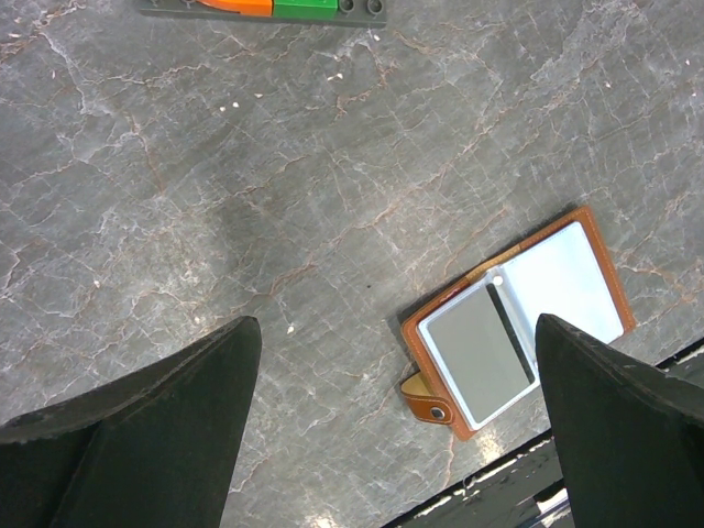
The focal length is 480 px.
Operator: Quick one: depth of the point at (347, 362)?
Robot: 30.6 centimeters
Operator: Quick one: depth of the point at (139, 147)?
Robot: 26.2 centimeters
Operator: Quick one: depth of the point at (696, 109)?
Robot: 32.9 centimeters
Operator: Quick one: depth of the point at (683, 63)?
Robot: 32.0 centimeters
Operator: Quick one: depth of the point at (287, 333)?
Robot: 29.5 centimeters
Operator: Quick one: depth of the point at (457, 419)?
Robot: 31.7 centimeters
